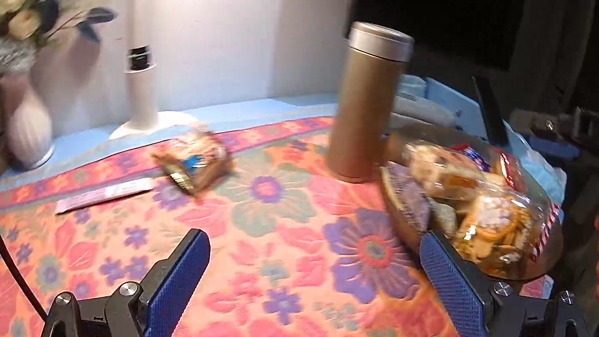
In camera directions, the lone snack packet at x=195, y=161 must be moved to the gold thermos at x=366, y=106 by 197 mm to the right, 63 mm up and 13 mm forward.
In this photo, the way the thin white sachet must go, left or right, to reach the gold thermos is right.
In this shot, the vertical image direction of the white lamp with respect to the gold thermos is up.
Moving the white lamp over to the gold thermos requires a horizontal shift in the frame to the right.
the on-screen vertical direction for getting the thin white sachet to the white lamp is up
